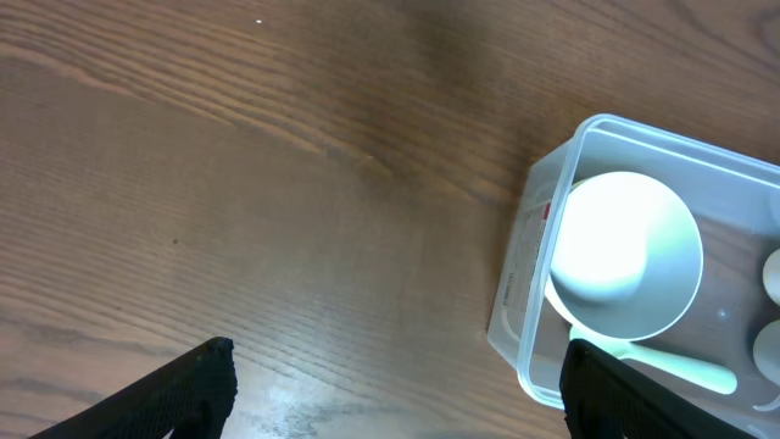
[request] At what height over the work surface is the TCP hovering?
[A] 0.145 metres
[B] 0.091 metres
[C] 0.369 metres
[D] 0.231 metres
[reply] [D]
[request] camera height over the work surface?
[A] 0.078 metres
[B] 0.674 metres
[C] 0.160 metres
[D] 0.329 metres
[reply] [D]
